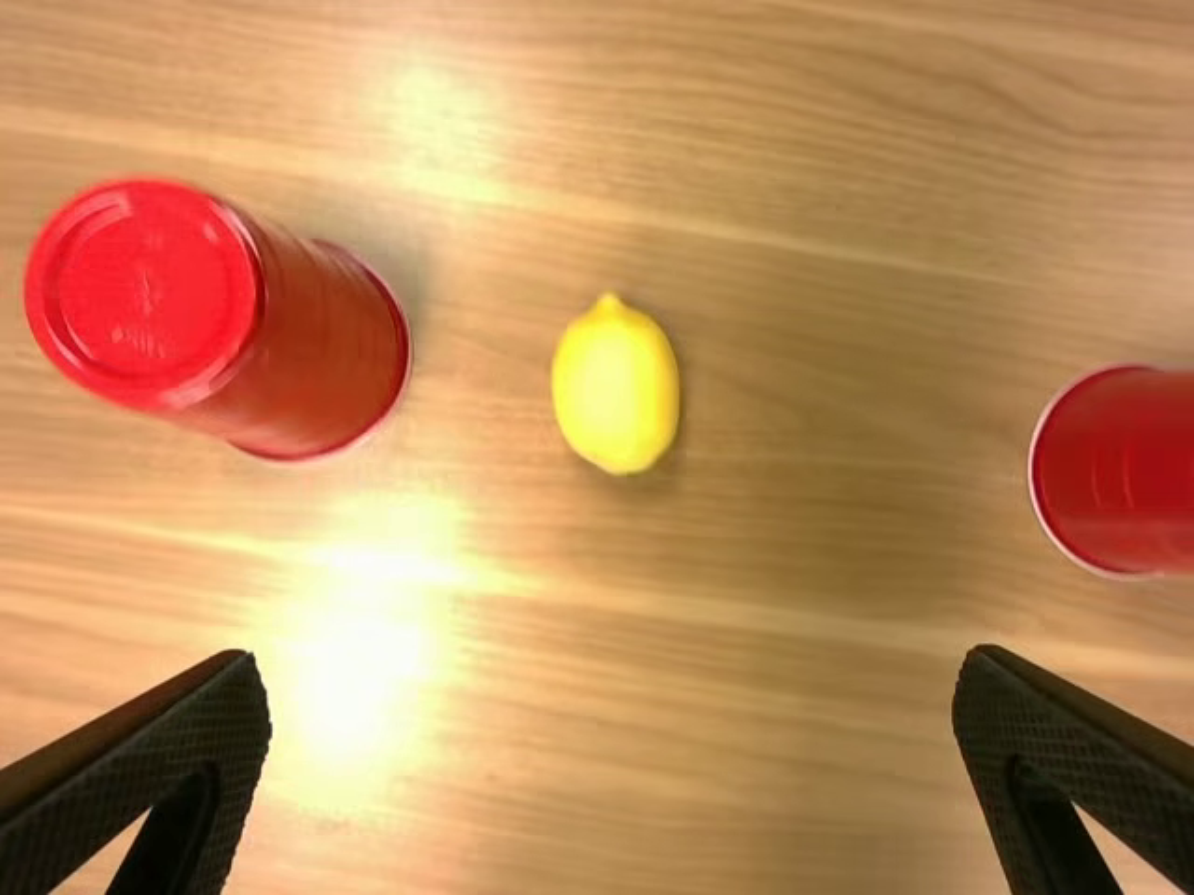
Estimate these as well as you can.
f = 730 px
Judging from the image, the lemon @ (616,386) is about 68 millimeters long.
The width of the lemon @ (616,386) is 49 millimeters.
